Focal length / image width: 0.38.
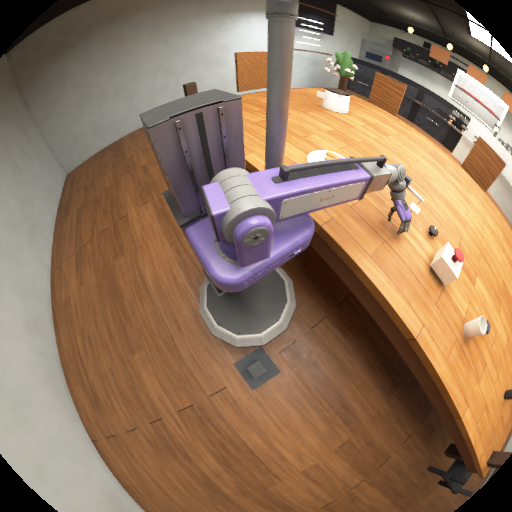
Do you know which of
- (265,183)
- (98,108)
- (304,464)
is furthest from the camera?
(98,108)

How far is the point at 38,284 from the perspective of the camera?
45.19 inches

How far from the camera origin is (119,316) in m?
1.267

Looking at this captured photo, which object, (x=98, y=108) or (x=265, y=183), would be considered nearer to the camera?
(x=265, y=183)

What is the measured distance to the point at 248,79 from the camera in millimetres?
1669

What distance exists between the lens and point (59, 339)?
1.094m

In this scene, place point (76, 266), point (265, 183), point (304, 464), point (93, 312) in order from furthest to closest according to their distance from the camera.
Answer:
point (76, 266) → point (93, 312) → point (304, 464) → point (265, 183)

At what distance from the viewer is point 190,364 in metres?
1.130

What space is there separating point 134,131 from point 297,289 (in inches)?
171.37

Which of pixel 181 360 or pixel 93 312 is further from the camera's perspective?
pixel 93 312

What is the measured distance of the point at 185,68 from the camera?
2472mm

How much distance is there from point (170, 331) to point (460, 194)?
8.182ft

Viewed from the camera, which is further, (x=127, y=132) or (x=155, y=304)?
(x=127, y=132)

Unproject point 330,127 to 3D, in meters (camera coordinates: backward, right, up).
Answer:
(-1.121, 0.536, 0.925)

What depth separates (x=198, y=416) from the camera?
95.0cm

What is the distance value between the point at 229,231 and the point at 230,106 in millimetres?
288

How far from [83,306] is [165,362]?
103.6 cm

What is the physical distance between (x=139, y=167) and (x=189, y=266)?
1878 mm

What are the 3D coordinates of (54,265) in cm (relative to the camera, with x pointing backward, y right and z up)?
(-148.3, -249.5, -11.8)

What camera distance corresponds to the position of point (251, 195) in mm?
354

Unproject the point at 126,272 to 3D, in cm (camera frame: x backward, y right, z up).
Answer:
(-145.4, -114.2, -14.6)

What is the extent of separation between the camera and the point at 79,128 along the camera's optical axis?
6.785 feet

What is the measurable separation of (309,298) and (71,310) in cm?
221.7
